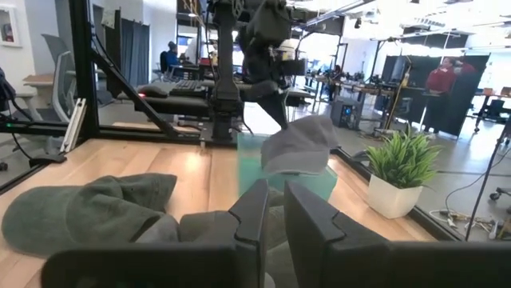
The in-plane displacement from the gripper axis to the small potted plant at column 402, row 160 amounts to 25.1 cm to the right and 12.9 cm down.
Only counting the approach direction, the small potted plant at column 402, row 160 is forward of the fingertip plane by 32.4 cm.
